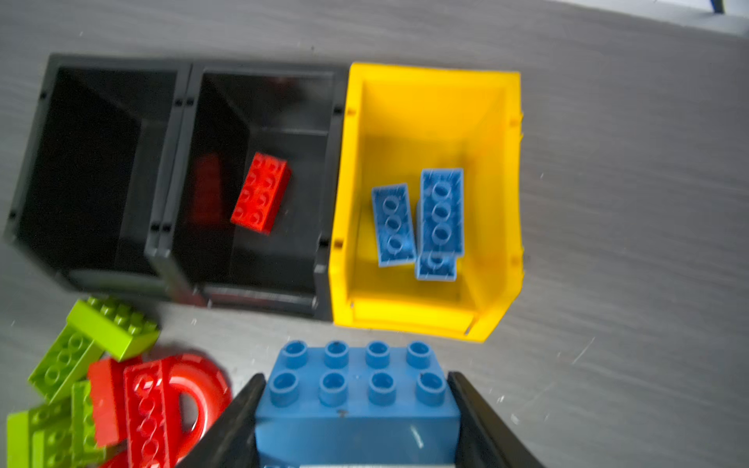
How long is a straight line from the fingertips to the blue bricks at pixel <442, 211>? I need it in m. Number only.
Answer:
0.144
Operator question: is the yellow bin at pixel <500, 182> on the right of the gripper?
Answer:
Yes
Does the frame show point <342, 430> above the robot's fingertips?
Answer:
No
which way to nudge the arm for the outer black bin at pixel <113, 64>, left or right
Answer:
left
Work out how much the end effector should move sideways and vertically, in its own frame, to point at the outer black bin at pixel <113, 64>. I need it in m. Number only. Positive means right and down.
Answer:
-0.188, -0.107
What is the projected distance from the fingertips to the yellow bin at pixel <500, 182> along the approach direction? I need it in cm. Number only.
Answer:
11.1
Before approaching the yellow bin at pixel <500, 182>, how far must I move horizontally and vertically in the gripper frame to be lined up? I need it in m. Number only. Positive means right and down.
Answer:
0.098, -0.038
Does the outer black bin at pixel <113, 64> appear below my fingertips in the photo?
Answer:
No
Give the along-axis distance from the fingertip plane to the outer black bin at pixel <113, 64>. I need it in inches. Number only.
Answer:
7.1
